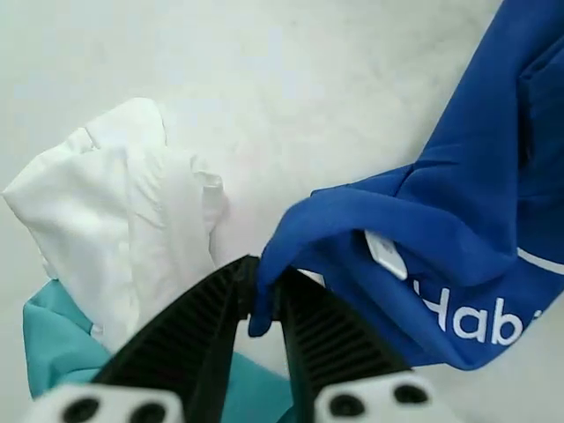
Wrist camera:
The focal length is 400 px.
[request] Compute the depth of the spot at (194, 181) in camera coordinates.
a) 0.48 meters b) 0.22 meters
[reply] b
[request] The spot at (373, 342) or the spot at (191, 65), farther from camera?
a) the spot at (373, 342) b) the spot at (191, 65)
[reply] b
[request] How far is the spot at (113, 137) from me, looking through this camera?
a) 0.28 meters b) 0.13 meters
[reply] a
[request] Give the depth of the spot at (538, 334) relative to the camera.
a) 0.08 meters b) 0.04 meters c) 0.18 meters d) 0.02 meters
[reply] c
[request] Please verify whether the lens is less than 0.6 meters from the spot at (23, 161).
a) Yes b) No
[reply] a
